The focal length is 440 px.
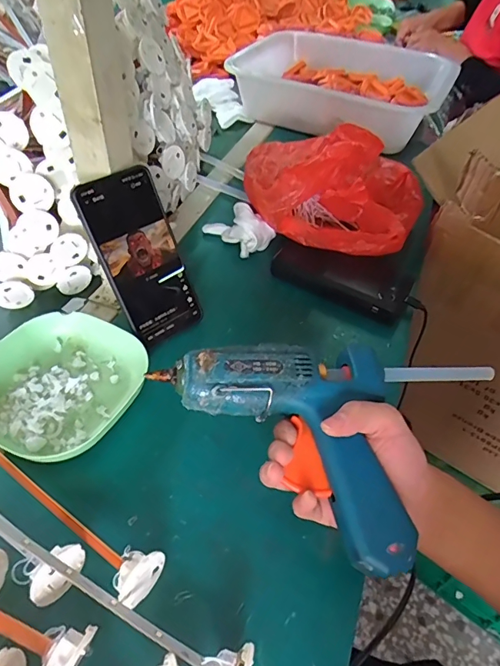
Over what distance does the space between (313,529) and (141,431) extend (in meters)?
0.16

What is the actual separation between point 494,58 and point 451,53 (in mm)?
193

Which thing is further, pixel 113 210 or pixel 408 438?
pixel 113 210

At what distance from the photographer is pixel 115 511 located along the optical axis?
0.34 metres

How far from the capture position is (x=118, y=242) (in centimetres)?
41.1

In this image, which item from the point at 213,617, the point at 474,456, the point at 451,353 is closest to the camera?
the point at 213,617

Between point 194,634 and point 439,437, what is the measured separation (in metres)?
0.59

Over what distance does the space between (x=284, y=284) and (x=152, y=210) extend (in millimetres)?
182

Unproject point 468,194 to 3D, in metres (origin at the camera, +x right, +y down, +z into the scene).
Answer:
(0.249, -0.158, 0.506)

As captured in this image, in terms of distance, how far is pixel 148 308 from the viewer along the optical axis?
1.436 feet

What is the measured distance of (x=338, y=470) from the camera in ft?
0.99

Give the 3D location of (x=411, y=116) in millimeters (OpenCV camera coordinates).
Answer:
(253, -341, 696)

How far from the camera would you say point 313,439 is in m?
0.32

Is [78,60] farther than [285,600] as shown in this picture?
Yes

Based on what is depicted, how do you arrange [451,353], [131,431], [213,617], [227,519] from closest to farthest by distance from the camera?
[213,617]
[227,519]
[131,431]
[451,353]

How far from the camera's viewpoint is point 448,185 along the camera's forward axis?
53.0 cm

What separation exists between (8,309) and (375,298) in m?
0.41

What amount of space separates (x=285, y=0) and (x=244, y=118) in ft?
2.00

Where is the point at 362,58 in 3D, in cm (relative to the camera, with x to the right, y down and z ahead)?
(24.7, -60.2, 97.0)

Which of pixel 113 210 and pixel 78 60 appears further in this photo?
pixel 113 210

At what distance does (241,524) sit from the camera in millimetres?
340

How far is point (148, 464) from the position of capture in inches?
14.39

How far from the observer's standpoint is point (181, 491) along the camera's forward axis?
1.155 ft
